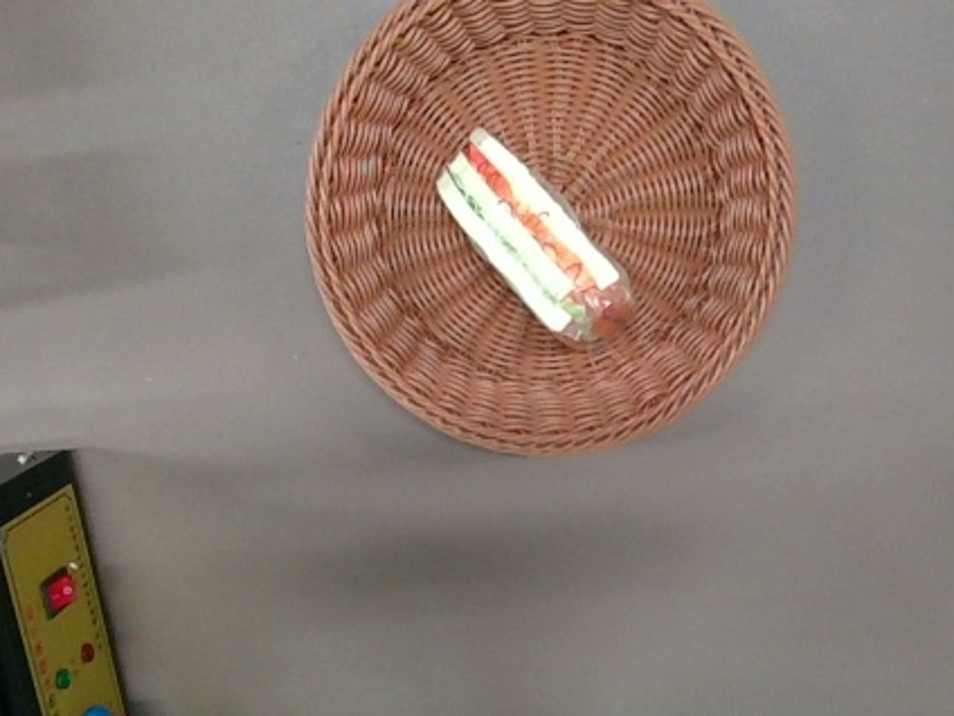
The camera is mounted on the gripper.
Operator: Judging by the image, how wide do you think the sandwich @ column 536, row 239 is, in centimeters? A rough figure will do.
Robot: Something like 5 centimeters.
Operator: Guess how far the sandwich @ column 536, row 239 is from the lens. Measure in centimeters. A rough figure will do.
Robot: Maybe 48 centimeters.
